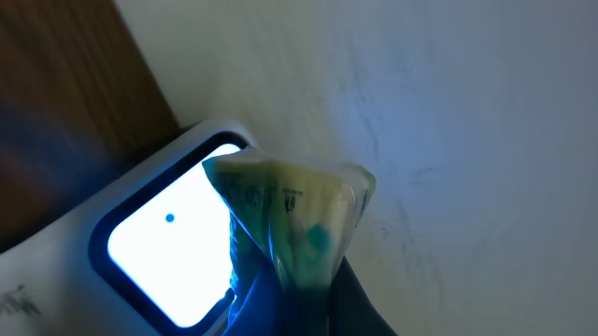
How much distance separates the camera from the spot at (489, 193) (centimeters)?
Depth: 18.5 centimeters.
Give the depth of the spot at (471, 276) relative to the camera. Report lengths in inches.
About 8.5 inches.
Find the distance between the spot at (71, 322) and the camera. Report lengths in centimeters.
It's 11.2 centimeters away.
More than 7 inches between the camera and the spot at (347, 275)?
no
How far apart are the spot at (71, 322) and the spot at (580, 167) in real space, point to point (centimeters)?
25.0 centimeters
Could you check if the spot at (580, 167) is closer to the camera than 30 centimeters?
yes
